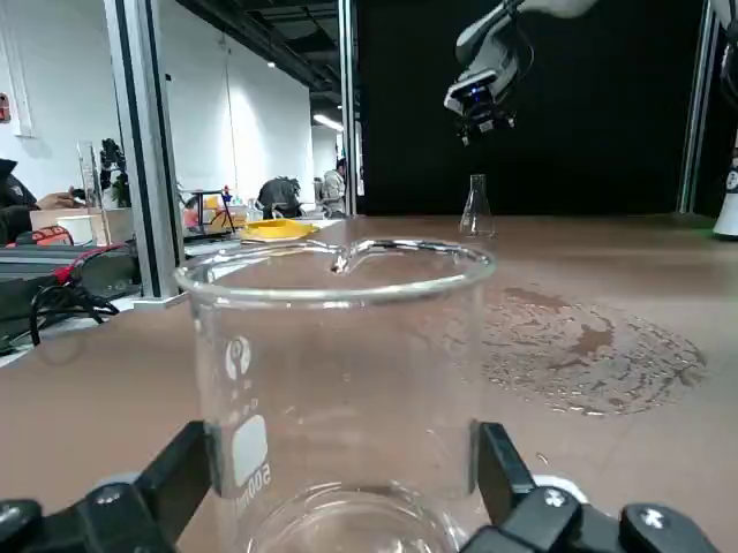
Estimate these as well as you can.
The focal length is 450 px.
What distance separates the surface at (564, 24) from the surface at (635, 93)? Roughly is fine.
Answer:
About 13 in, straight-line.
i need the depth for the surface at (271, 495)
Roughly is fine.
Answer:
Close to 6 in.
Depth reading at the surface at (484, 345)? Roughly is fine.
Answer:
Somewhere near 15 in.
